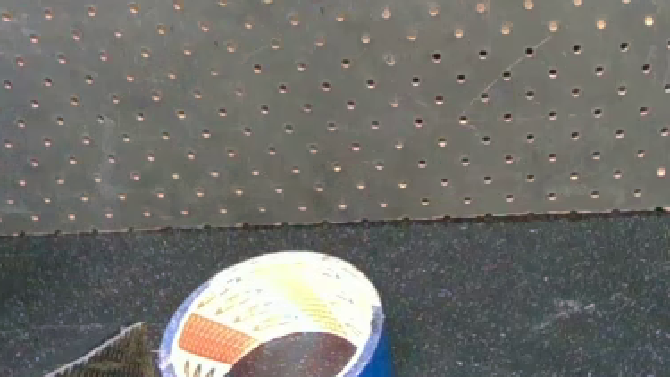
1. From where this photo was taken, how far away is pixel 143,338? Use a full sentence.
The camera sees pixel 143,338 at a depth of 103 millimetres.
2. between pixel 115,311 and pixel 536,322 which is further from camera
Use a full sentence.
Out of pixel 115,311 and pixel 536,322, the one further from the camera is pixel 115,311.
3. Distance from pixel 606,109 to pixel 536,322? Use a full sentence.
Measured point to point, pixel 536,322 and pixel 606,109 are 127 millimetres apart.
4. Pixel 438,84 vs pixel 254,254: is the first one nearer the camera? Return a boolean.
true
5. So how far away from us is pixel 392,270 in this picture? Use a full sentence.
From the viewpoint of this photo, pixel 392,270 is 343 millimetres away.
6. Pixel 606,109: more than 400 millimetres from the lens or not? Return a boolean.
false
7. Find the real distance, not the image one, between pixel 438,84 and pixel 392,270. Use a full sentence.
The distance of pixel 438,84 from pixel 392,270 is about 111 millimetres.
